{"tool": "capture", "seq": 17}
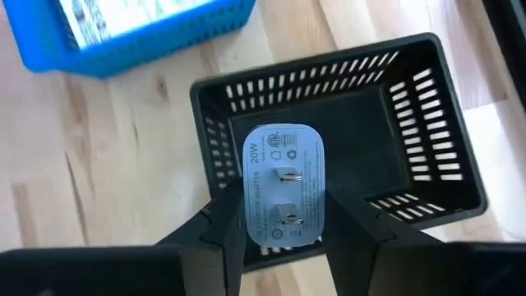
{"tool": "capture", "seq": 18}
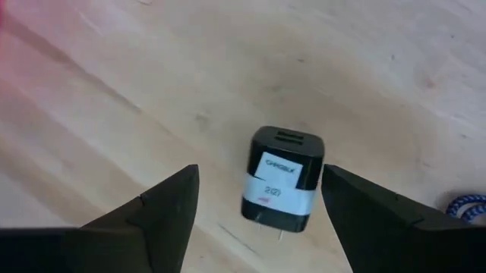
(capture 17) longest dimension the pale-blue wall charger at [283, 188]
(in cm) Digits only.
4.3
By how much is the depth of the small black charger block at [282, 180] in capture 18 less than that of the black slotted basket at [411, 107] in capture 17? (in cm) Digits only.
8.9
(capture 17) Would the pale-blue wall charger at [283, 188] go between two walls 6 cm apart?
Yes.
